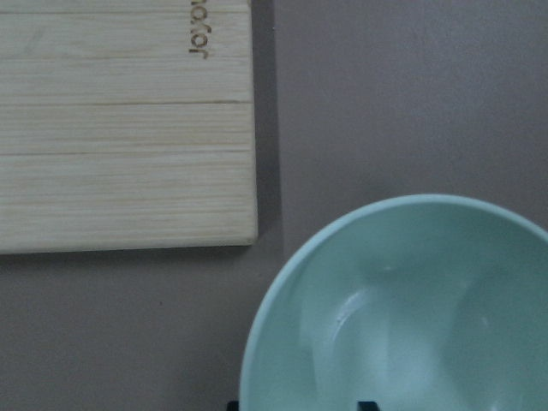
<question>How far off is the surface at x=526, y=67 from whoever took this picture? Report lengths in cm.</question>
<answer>20.7cm</answer>
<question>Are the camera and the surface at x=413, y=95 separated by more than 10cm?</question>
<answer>yes</answer>
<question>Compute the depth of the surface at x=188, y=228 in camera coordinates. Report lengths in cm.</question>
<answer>17.2cm</answer>
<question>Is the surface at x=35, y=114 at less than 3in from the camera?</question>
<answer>no</answer>
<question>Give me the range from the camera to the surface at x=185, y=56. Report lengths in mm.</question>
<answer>182mm</answer>
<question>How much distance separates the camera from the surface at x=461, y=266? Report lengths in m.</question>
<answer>0.181m</answer>
